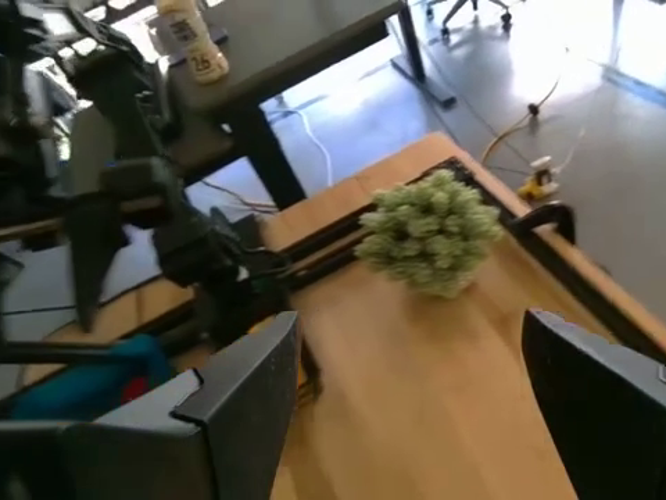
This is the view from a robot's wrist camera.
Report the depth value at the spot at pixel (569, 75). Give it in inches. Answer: 86.1
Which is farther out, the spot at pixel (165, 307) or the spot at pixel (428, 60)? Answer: spot at pixel (428, 60)
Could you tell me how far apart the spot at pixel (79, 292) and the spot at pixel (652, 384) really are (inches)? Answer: 12.1
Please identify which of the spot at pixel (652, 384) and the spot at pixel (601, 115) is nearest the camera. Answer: spot at pixel (652, 384)
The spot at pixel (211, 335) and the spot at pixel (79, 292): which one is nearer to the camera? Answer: spot at pixel (79, 292)
